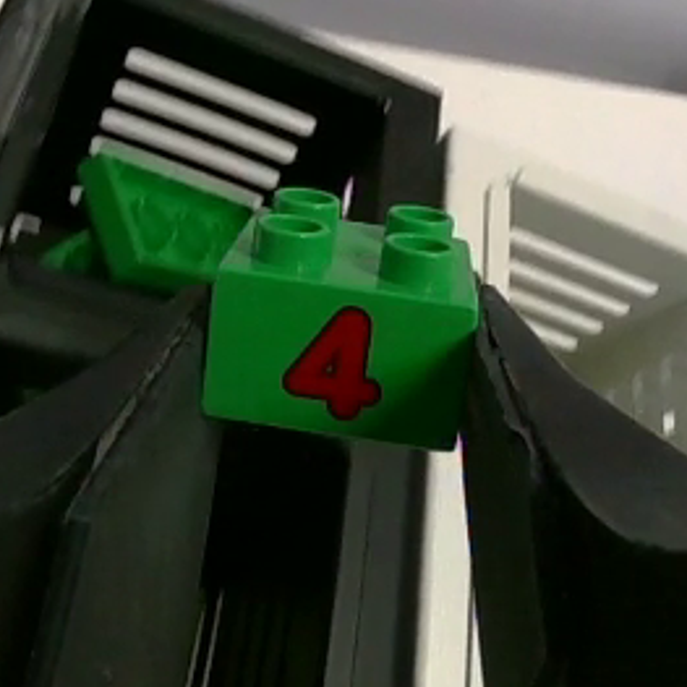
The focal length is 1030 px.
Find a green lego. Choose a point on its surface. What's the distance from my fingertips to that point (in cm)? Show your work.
Where the fingertips would meet: at (341, 309), depth ≈ 14.9 cm
Green lego: at (340, 322), depth ≈ 12.1 cm
Ahead = object depth − fingertip depth = 12.1 − 14.9 = -2.8 cm
Right of the fingertips ≈ 0.1 cm
Down from the fingertips ≈ -0.2 cm
Straight-line distance = √(ahead² + right² + down²) = √((-2.8)² + 0.1² + (-0.2)²) = 2.8 cm
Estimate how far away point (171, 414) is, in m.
0.11
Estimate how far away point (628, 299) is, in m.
0.30
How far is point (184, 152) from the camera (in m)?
0.28
